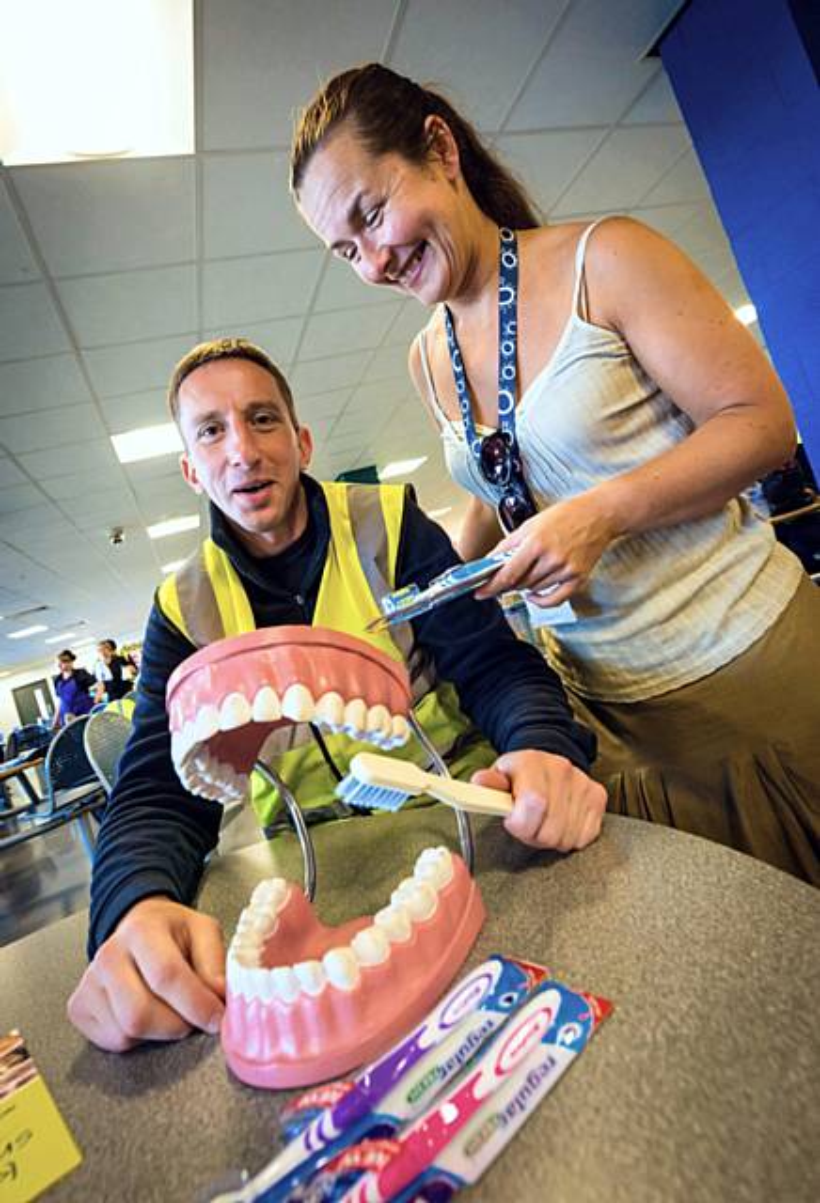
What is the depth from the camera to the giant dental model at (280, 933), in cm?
45.2
